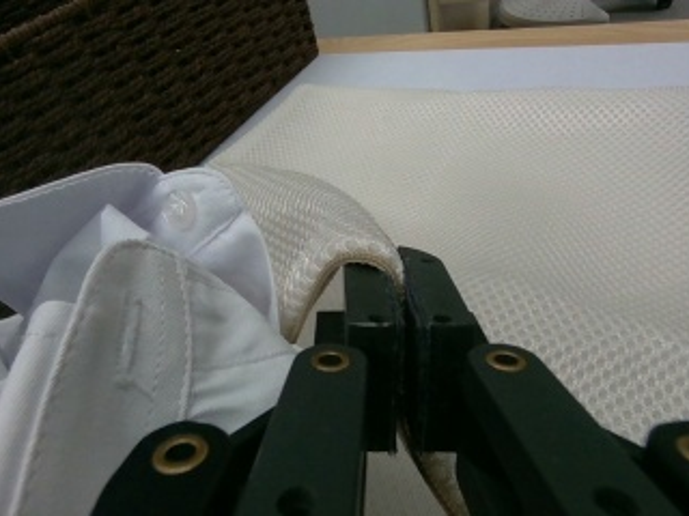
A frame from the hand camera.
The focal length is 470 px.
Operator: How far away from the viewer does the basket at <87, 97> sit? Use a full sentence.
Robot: From the lens, the basket at <87, 97> is about 26.9 centimeters away.
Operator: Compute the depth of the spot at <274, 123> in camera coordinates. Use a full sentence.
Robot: The distance from the camera to the spot at <274, 123> is 35.1 centimeters.
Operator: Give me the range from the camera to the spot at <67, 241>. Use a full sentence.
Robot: The spot at <67, 241> appears at a camera distance of 16.1 centimeters.
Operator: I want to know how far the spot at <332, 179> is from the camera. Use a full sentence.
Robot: The estimated depth of the spot at <332, 179> from the camera is 28.6 centimeters.
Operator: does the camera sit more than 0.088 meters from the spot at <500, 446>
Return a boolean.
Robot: false
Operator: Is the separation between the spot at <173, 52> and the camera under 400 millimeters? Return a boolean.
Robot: true
